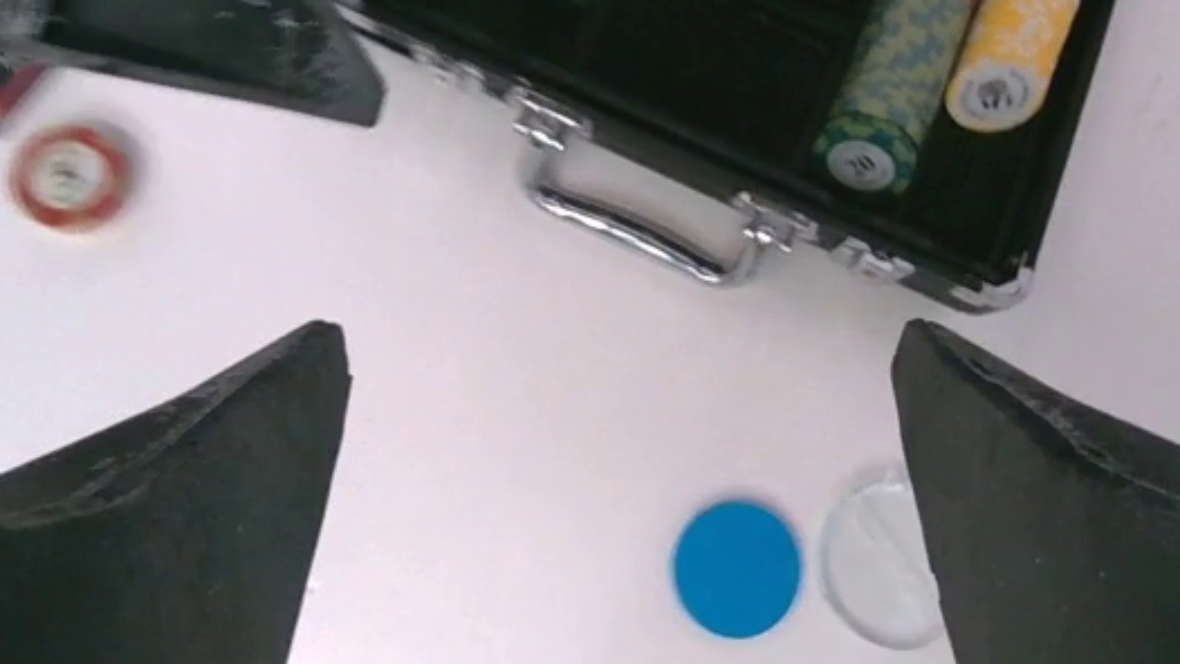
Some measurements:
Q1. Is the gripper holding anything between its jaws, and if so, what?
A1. No, the jaws are open and nothing is held between them.

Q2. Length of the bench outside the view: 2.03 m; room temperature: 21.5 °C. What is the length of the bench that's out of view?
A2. The bench is 2.03 m long.

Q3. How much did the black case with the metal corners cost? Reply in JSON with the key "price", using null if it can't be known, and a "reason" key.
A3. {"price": null, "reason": "The photo doesn't show what the case cost."}

Q4. Please work out how wide the blue token near (736, 570) is. Give it in millimetres. No need to be exact.
A4. 51 millimeters

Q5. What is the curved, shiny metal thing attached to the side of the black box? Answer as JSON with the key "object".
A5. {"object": "carrying handle"}

